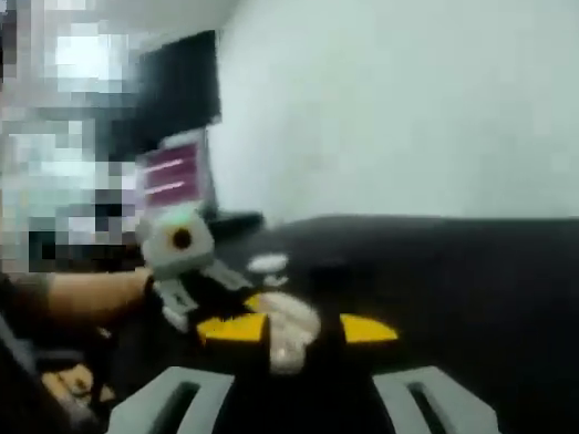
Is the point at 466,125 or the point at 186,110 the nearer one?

the point at 466,125

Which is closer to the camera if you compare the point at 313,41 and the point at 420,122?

the point at 420,122

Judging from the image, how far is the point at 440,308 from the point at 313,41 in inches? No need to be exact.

39 inches

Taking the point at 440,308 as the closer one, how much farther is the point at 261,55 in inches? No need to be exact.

36 inches

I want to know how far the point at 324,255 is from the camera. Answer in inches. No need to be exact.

18 inches

